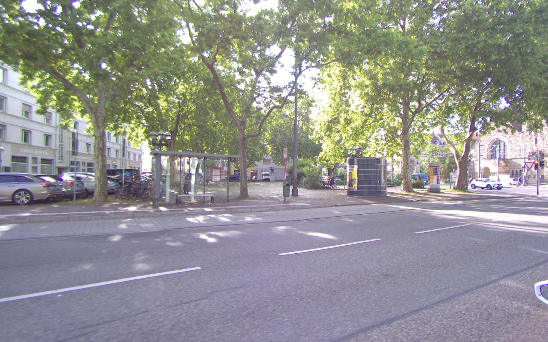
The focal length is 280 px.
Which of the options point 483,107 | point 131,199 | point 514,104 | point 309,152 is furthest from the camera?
point 309,152

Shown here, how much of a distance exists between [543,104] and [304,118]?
155 ft

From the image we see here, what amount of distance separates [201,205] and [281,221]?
4669 mm

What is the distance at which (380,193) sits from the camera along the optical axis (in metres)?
20.6

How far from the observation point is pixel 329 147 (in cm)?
2739

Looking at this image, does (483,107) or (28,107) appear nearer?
(483,107)

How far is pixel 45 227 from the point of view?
25.8 ft

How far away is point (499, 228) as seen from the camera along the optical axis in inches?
313

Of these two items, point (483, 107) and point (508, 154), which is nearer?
point (483, 107)

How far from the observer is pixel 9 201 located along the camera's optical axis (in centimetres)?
1368

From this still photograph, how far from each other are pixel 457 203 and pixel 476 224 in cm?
874

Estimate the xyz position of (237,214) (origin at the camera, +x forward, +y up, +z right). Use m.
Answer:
(11.33, -1.61, -1.56)

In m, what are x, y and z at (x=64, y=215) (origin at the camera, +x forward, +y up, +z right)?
(9.66, -1.41, -7.26)

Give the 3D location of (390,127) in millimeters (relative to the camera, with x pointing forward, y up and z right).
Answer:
(29306, 4543, 11901)

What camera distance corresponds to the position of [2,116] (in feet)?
101

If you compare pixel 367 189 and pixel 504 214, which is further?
pixel 367 189

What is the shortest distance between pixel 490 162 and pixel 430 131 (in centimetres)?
5441

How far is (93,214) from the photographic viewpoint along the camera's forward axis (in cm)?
1008

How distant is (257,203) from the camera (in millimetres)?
14070

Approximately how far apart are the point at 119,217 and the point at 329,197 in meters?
11.9

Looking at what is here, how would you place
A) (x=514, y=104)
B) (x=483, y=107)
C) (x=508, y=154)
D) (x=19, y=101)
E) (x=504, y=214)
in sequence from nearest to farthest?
1. (x=504, y=214)
2. (x=514, y=104)
3. (x=483, y=107)
4. (x=19, y=101)
5. (x=508, y=154)

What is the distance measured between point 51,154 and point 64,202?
1350 inches

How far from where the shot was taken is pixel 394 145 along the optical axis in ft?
101
